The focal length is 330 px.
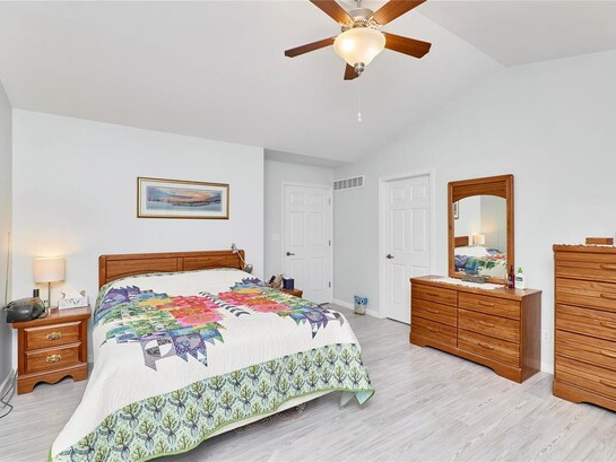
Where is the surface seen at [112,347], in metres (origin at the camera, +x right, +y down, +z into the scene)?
(-1.11, 0.66, 1.87)

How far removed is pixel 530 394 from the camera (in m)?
2.68

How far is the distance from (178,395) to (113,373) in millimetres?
359

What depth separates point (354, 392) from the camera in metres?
2.37

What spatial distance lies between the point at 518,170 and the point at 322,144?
7.77 feet

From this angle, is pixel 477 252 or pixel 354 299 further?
pixel 354 299

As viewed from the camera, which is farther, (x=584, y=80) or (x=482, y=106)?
(x=482, y=106)

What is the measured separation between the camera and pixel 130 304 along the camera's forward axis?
275cm

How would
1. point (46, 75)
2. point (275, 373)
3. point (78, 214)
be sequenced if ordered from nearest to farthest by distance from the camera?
1. point (275, 373)
2. point (46, 75)
3. point (78, 214)

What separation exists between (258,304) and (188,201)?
6.14 ft

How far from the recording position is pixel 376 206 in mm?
4859

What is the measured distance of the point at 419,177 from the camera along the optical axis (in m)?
4.35

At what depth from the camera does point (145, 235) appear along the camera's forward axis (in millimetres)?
3721

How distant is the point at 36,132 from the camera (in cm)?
319

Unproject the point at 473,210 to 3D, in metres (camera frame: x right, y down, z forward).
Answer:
(1.89, -0.23, 3.71)

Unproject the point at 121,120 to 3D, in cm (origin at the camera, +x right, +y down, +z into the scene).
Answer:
(-196, -117, 348)

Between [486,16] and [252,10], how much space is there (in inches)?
70.5

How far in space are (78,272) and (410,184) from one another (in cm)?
405

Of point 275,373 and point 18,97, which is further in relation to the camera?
point 18,97

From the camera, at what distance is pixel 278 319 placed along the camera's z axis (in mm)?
2330

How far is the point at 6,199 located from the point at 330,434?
3321 mm

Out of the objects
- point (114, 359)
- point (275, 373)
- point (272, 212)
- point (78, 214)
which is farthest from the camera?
point (272, 212)

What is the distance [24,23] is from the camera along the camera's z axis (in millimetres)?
2297
